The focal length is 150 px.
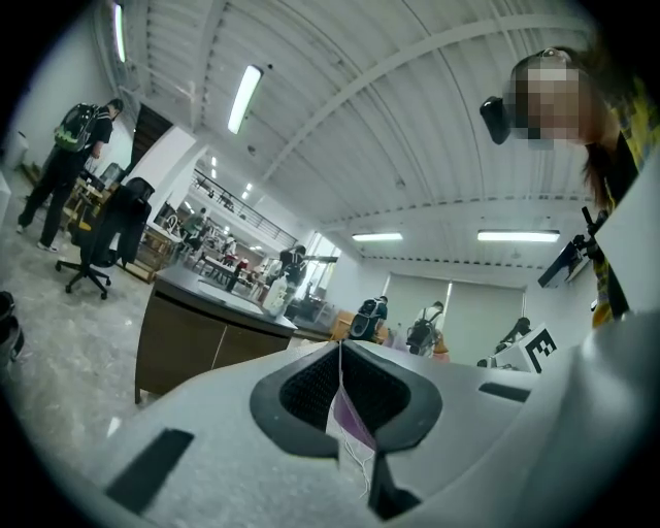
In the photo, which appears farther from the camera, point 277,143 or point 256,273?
point 256,273

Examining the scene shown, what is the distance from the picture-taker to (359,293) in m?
4.80

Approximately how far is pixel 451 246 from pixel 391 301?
6.936 feet

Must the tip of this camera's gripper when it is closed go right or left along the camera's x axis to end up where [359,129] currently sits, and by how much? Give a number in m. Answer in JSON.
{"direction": "right", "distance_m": 0.270}

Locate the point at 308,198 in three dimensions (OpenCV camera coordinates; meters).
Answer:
(-0.625, -1.489, 3.378)

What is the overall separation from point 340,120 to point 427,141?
1044 millimetres

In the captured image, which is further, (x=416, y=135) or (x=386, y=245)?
(x=386, y=245)

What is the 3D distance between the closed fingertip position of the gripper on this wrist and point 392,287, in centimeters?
456.4

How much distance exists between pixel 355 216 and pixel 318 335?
10.085ft

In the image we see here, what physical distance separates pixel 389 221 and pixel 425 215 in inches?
29.74

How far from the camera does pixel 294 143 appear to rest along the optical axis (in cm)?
191.7

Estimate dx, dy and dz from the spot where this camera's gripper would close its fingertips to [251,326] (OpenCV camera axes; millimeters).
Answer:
(-467, 286, 637)

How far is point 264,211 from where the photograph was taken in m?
4.17

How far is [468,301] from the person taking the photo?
2.92 metres

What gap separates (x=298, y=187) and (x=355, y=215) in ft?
4.50

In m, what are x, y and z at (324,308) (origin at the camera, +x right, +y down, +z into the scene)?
(-0.381, 1.447, 4.858)

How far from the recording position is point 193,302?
55.6cm

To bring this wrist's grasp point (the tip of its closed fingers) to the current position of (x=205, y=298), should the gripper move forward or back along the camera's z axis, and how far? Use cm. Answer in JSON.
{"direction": "forward", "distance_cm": 48.3}

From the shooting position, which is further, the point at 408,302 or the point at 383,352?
the point at 408,302

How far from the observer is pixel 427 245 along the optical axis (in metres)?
3.19

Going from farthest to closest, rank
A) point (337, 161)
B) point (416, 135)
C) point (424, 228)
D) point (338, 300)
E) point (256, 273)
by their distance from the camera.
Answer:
point (338, 300)
point (256, 273)
point (424, 228)
point (337, 161)
point (416, 135)

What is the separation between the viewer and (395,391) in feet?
0.19

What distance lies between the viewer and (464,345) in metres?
2.61

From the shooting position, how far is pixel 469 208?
1714 mm

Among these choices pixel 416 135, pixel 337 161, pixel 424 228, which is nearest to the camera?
pixel 416 135

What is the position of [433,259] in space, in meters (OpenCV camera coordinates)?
(2.456, -0.108, 3.575)

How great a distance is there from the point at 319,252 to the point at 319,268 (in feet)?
1.79
